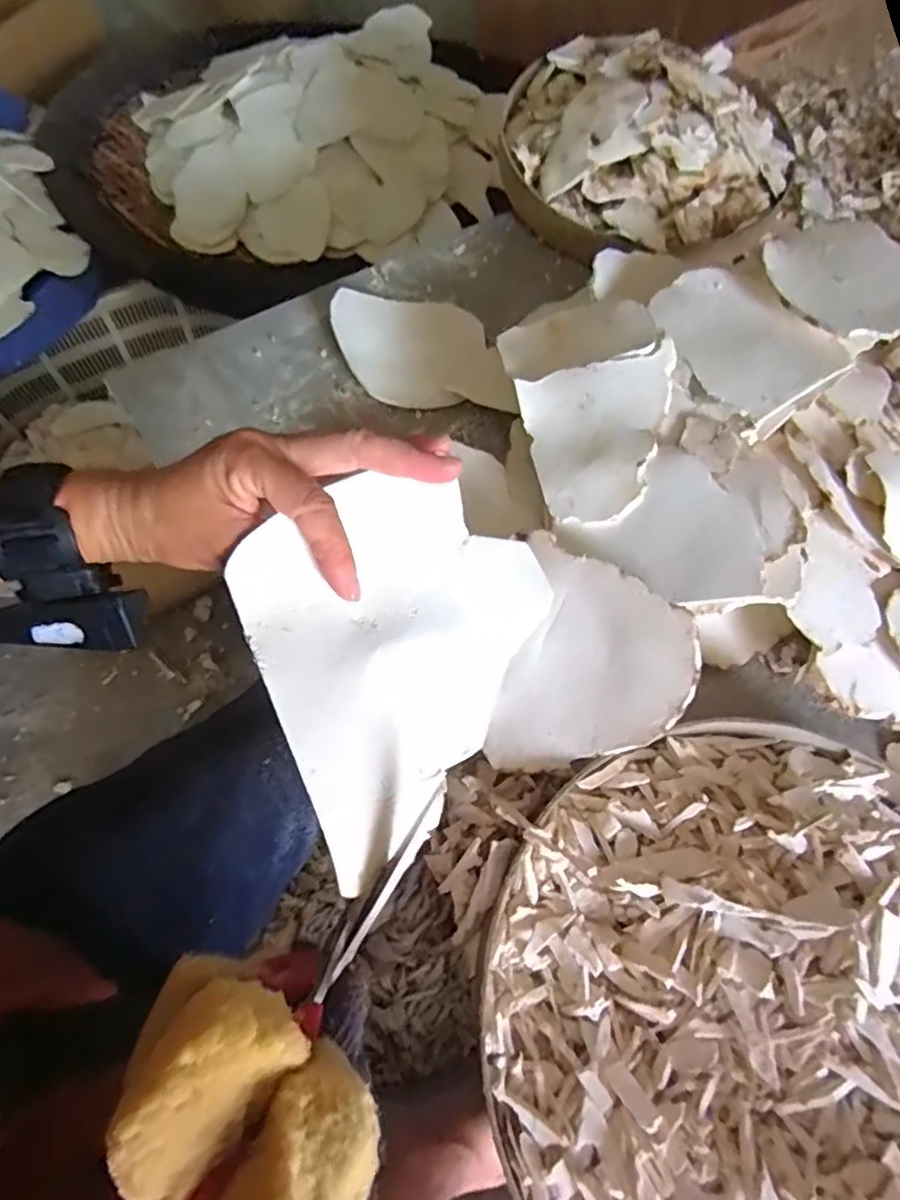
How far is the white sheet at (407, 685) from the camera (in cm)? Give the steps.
Edge pixels: (265, 521), (391, 859)
True size ≈ 16.1 cm
Apparent size = √((391 − 265)² + (859 − 521)²) = 361 px
Focal length ≈ 640 px
Distance = focal length × true size / apparent size = 640 × 16.1 / 361 = 28.5 cm
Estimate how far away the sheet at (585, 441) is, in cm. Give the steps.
Edge pixels: (519, 406), (676, 362)
True size ≈ 11.1 cm
Apparent size = √((676 − 519)² + (406 − 362)²) = 163 px
Distance = focal length × true size / apparent size = 640 × 11.1 / 163 = 43.6 cm
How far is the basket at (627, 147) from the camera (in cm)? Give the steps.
Edge pixels: (496, 152), (794, 152)
True size ≈ 29.5 cm
Apparent size = 794 − 496 = 298 px
Distance = focal length × true size / apparent size = 640 × 29.5 / 298 = 63.4 cm
